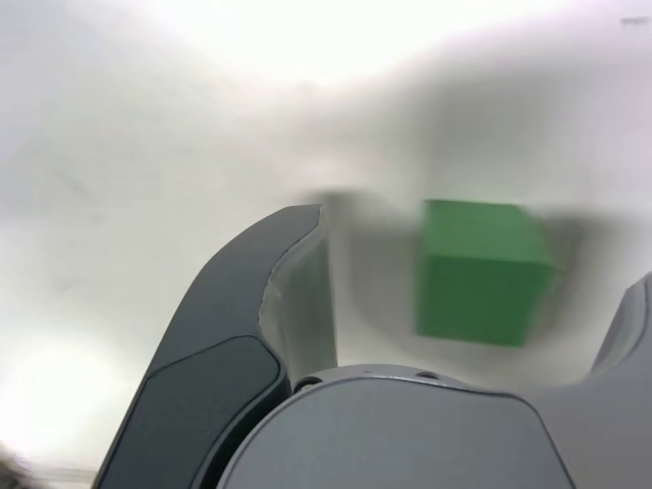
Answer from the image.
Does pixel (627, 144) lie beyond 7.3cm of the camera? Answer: yes
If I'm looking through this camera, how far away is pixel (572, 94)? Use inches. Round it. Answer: Roughly 5in.
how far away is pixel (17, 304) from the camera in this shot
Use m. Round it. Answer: Maybe 0.26m.
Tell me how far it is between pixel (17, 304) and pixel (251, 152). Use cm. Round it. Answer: Looks like 21cm.
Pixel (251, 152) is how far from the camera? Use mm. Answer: About 165mm.
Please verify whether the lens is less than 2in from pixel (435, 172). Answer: no
